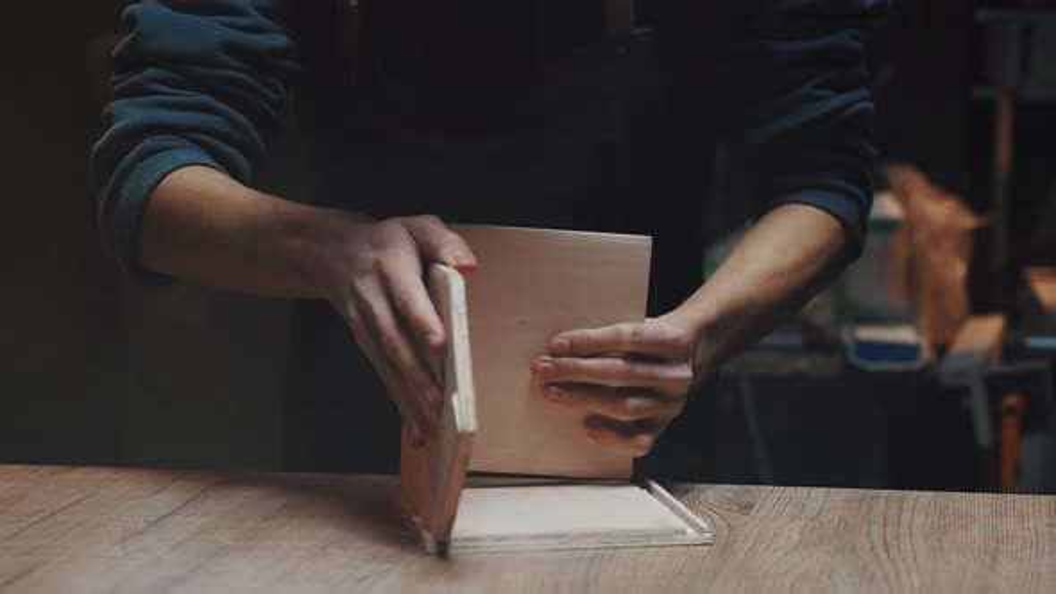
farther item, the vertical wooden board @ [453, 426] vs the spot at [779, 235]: The spot at [779, 235].
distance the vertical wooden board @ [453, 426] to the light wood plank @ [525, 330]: 0.16 m.
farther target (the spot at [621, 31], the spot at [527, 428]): The spot at [621, 31].
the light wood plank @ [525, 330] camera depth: 1.60 m.
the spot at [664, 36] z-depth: 1.95 m.
